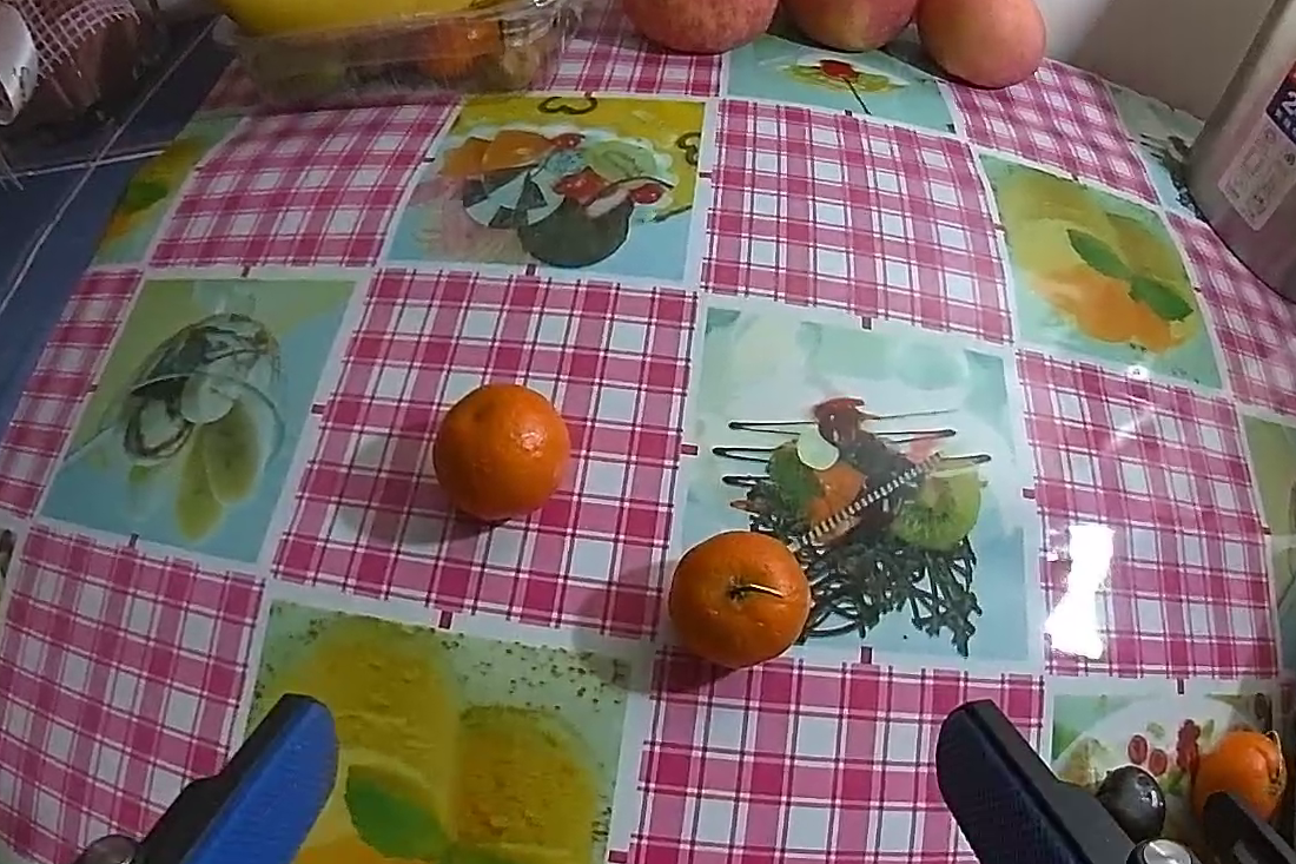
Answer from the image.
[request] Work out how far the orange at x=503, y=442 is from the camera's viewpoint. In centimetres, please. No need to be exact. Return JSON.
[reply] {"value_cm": 20}
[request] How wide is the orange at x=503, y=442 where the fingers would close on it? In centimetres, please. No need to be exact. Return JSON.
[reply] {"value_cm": 4}
